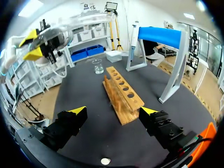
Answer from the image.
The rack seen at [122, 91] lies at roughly 0.2 metres from the camera.
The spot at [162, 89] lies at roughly 0.3 metres from the camera.
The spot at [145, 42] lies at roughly 1.4 metres from the camera.
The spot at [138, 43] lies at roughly 2.5 metres from the camera.
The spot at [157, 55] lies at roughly 1.5 metres from the camera.
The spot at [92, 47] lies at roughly 2.0 metres from the camera.
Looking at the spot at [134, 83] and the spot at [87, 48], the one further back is the spot at [87, 48].
